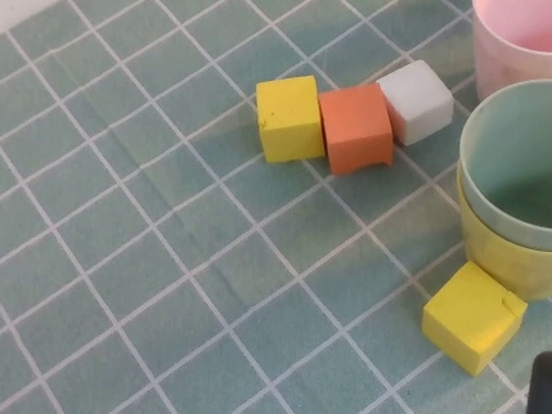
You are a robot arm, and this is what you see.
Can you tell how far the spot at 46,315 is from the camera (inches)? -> around 18.0 inches
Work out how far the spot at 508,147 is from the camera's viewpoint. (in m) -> around 0.387 metres
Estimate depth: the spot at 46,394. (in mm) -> around 434 millimetres
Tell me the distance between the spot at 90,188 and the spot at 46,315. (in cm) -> around 8.7 centimetres
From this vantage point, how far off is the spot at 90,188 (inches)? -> around 19.7 inches
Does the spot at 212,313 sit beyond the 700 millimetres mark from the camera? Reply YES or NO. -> NO
